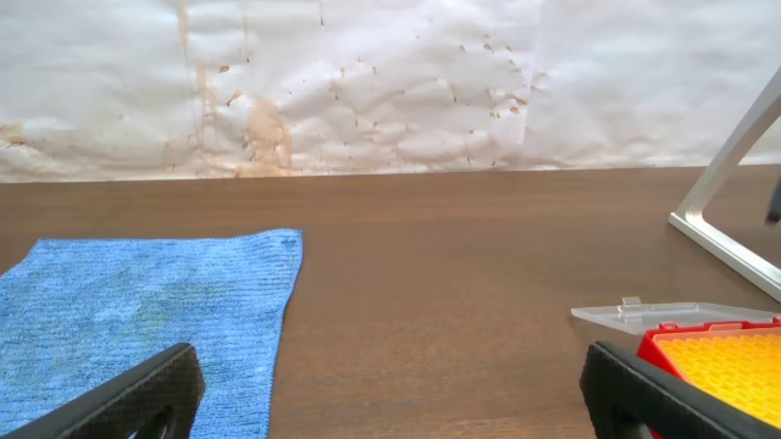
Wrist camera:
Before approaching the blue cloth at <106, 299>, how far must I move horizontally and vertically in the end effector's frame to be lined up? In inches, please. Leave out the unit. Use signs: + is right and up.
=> -10.6, -6.0
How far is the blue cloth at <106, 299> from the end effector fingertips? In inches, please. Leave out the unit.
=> 14.5
